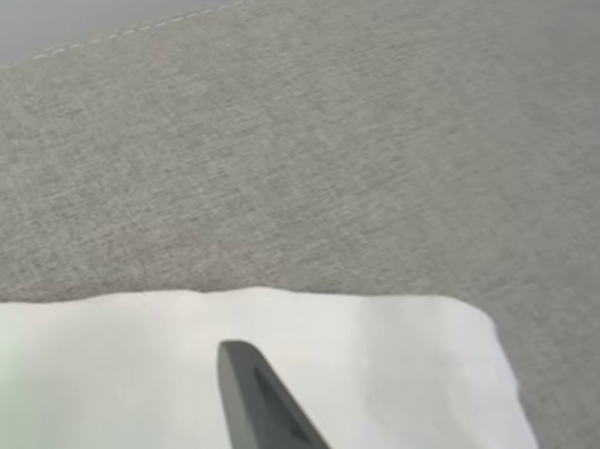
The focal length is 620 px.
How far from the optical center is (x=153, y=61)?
0.691ft

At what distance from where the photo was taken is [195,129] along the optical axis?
8.04 inches

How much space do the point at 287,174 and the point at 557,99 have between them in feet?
0.379

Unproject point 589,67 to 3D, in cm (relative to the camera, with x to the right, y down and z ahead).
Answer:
(10.6, -5.9, 27.9)

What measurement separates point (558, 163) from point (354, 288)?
9.9 cm

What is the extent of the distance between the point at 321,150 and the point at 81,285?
3.66 inches

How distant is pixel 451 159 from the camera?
0.768 feet

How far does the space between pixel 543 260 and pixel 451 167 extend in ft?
0.134

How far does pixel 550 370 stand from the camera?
20.3cm

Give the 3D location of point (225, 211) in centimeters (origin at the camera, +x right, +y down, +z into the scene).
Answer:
(-2.2, -0.4, 19.3)

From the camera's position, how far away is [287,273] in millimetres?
189

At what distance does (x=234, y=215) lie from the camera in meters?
0.193

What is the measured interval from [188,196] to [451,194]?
88mm

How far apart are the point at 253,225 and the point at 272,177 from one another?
0.020 meters

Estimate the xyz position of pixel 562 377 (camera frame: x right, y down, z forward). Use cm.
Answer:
(7.2, 4.4, 20.3)

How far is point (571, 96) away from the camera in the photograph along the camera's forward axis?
0.269 m

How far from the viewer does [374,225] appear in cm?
20.9

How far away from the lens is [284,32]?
0.235 meters
